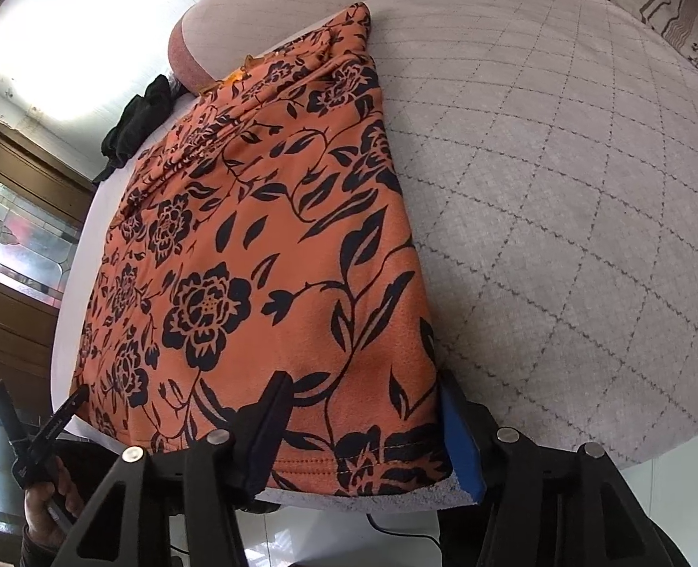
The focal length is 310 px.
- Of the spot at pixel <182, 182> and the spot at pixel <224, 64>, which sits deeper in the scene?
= spot at pixel <224, 64>
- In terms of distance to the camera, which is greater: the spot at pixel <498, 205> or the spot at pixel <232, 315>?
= spot at pixel <232, 315>
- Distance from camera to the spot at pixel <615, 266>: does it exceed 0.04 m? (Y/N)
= Y
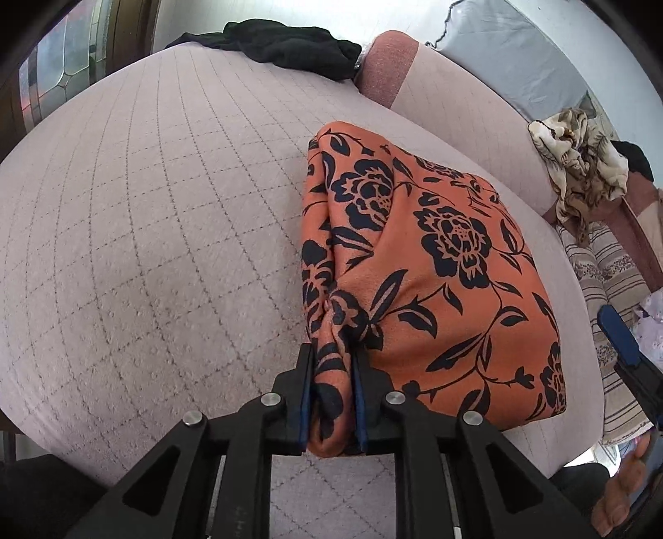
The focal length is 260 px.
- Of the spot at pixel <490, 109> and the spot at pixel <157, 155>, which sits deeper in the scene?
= spot at pixel <490, 109>
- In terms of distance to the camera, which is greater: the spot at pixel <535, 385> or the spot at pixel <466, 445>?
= spot at pixel <535, 385>
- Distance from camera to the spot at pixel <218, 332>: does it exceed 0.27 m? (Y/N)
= N
